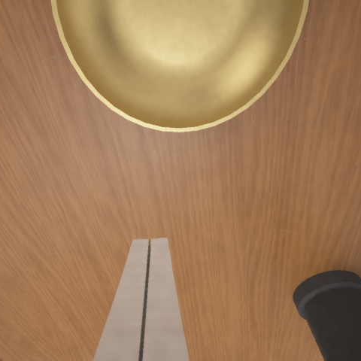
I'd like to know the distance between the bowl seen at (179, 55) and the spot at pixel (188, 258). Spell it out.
twenty-two centimetres
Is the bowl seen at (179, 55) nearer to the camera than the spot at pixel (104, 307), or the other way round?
the bowl seen at (179, 55)
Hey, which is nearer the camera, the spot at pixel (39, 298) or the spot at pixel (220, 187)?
the spot at pixel (220, 187)
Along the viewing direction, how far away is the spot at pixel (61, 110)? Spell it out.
twenty-one centimetres
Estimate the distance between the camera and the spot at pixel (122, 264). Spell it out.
thirty-one centimetres
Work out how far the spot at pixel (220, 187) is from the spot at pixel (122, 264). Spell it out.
sixteen centimetres
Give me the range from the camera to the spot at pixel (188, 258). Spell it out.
thirty-one centimetres
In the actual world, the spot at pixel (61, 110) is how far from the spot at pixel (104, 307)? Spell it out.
twenty-eight centimetres
